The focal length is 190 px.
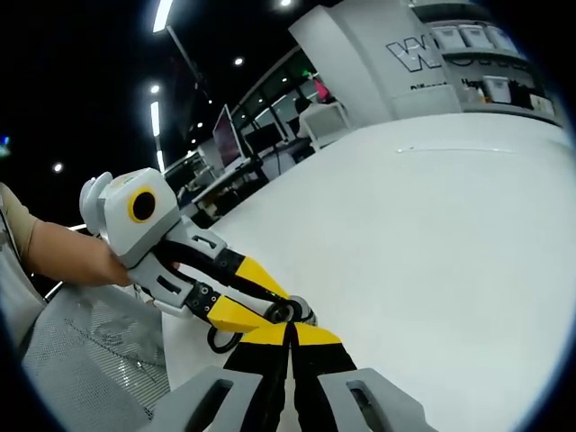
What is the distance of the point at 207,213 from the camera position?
10.910ft

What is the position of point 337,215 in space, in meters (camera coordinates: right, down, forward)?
(0.066, -0.019, 0.265)

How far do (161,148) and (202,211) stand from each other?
1.825 meters

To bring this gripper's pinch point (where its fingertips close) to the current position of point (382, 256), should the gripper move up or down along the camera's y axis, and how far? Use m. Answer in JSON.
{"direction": "up", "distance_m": 0.036}

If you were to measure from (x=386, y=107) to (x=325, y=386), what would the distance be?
240.4cm

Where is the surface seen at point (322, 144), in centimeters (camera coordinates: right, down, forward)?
(31.6, -83.3, 173.3)

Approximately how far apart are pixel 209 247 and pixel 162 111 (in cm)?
338.5

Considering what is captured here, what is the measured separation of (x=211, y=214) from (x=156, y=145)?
195.6 centimetres

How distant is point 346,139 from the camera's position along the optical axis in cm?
78.3

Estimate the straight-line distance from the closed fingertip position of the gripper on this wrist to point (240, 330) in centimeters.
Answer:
4.3

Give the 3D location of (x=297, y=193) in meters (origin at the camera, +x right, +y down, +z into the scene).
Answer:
(0.015, -0.079, 0.429)

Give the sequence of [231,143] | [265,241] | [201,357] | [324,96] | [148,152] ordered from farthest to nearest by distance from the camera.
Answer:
[148,152] > [324,96] > [231,143] > [265,241] > [201,357]

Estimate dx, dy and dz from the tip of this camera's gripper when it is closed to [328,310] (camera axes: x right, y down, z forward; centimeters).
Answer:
(2.7, 0.5, 1.7)

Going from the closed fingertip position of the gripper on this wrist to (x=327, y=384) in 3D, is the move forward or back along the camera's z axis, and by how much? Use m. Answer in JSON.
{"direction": "back", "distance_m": 0.079}

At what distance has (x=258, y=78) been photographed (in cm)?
276.6

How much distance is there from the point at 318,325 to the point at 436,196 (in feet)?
0.675

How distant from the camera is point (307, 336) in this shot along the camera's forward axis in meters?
0.084

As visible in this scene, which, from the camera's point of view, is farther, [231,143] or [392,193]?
[231,143]

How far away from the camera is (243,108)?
11.804 ft

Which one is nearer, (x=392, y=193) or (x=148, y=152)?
(x=392, y=193)

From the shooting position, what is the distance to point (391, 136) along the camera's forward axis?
525mm

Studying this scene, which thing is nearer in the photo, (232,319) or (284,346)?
(284,346)

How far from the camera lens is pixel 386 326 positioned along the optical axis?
0.107 m

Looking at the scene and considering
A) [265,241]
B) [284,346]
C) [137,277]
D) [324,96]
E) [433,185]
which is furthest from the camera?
[324,96]

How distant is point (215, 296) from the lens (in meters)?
0.125

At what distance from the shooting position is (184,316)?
0.116 m

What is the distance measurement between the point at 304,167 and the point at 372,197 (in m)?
0.424
